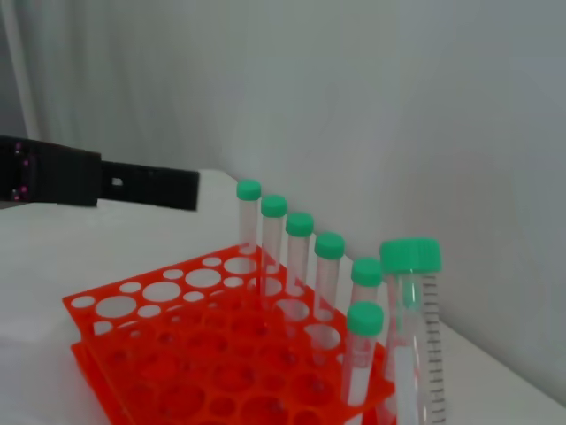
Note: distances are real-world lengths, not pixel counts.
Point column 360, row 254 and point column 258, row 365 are 0.248 m apart.
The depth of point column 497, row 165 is 0.419 m.
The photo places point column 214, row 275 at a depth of 0.526 m.
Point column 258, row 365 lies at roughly 0.358 m from the camera.
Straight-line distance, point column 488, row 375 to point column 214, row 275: 0.260 m.
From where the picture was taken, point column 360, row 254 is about 0.579 m away.
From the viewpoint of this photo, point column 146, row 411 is 0.312 m away.
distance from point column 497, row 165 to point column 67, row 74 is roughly 1.058 m
